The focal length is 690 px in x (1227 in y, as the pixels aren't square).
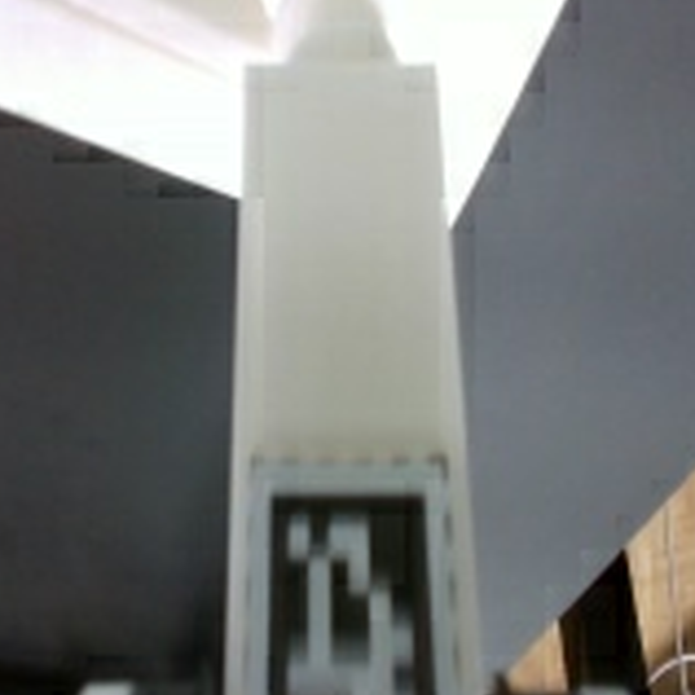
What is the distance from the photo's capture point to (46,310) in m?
0.233

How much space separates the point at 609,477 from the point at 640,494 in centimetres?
2.0

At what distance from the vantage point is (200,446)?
282 mm

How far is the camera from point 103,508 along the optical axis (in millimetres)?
302

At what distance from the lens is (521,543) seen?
344 millimetres

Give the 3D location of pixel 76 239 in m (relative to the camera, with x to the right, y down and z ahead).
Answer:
(-0.086, -0.019, 0.216)

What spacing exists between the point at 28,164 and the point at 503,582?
260 mm

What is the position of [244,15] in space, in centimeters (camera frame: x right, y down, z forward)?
(-2.1, -3.9, 14.4)

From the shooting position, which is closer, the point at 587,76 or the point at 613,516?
the point at 587,76

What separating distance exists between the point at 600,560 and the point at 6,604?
302 mm

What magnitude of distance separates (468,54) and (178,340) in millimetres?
131

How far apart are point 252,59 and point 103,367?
0.433 feet

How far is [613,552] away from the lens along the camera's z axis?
0.354 metres

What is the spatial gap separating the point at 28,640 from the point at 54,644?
0.014 metres

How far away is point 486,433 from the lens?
291mm

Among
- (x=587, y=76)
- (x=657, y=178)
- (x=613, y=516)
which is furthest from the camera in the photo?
(x=613, y=516)

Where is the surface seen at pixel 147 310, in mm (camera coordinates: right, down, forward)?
(-69, -7, 236)

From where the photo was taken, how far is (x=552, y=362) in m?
0.267

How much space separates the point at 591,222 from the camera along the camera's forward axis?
0.229 meters

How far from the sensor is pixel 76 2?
136mm

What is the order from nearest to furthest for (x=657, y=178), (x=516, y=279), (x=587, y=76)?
(x=587, y=76) → (x=657, y=178) → (x=516, y=279)

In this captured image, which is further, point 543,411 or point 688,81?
point 543,411
